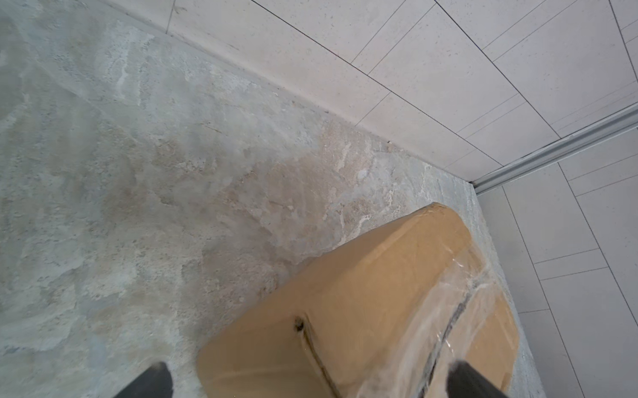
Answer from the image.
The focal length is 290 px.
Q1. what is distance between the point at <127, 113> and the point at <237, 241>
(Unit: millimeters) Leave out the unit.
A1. 156

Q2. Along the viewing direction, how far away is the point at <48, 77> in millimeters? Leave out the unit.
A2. 240

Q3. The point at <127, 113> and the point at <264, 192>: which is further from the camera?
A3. point at <264, 192>

